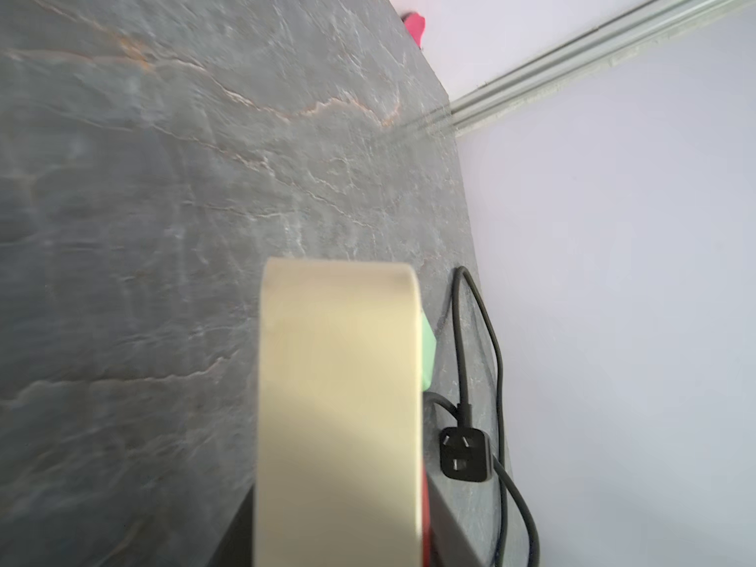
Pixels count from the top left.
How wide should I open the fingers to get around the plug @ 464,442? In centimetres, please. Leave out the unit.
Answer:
3.4
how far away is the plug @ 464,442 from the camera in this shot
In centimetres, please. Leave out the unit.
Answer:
24.4
